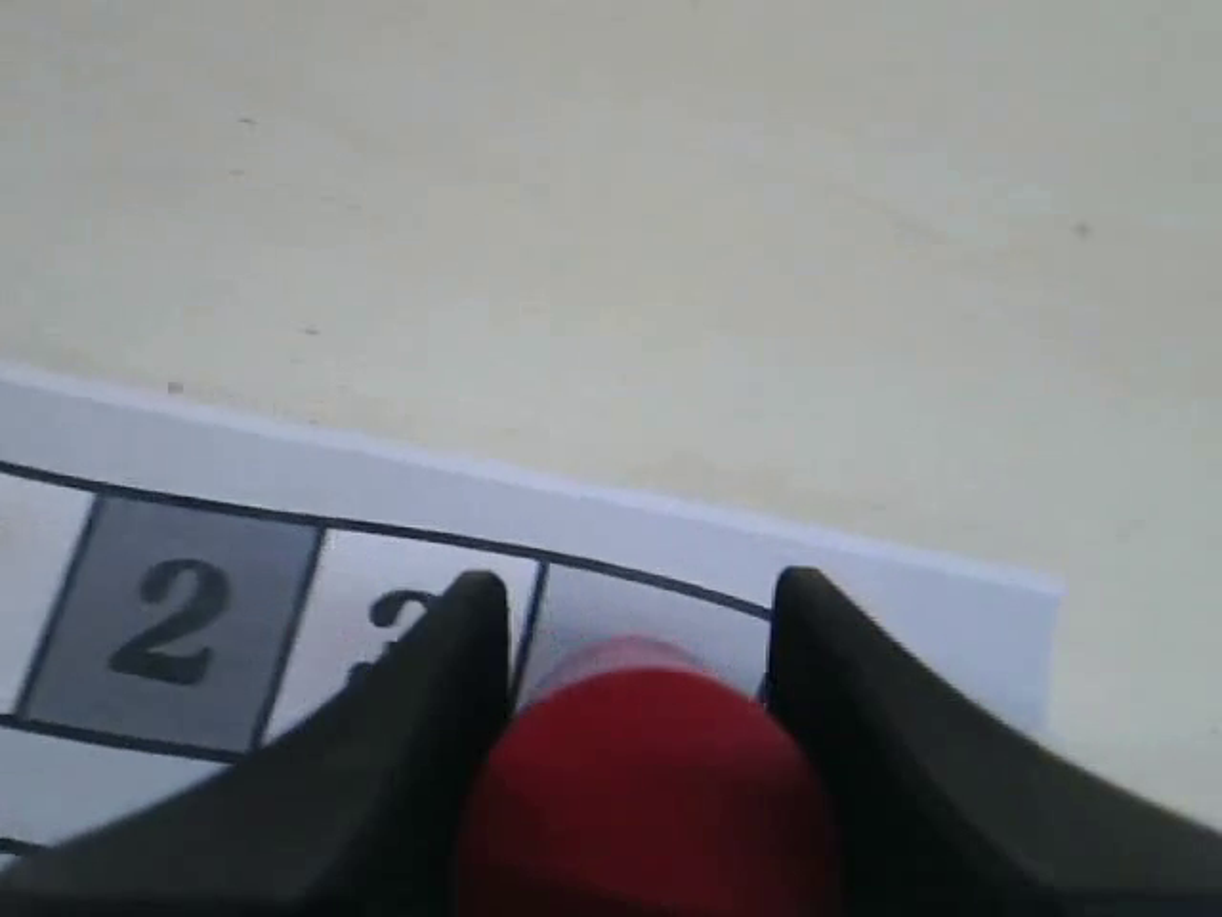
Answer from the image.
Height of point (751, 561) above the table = 0cm
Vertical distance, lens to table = 19cm
